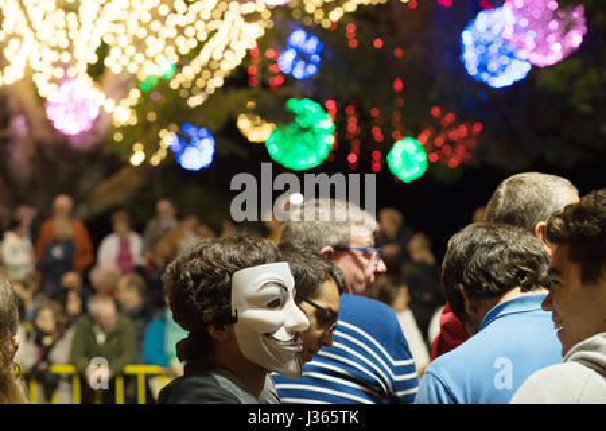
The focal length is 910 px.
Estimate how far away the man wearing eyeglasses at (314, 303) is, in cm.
280.5
